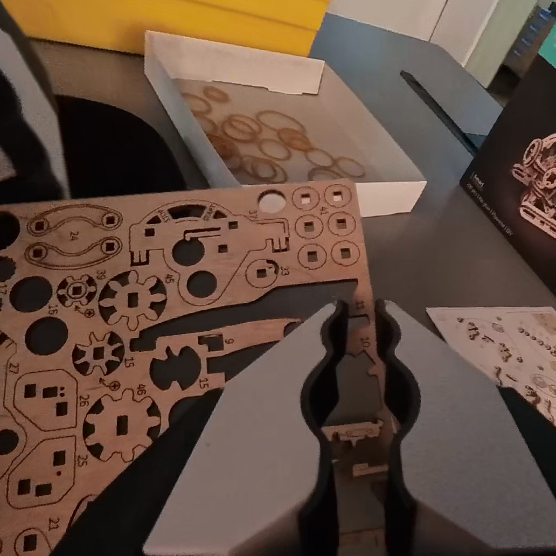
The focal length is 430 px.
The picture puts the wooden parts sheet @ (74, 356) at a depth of 15.6 centimetres.
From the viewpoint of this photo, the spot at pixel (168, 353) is 15.4 centimetres away.
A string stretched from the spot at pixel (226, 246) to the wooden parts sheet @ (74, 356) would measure 6.2 centimetres.
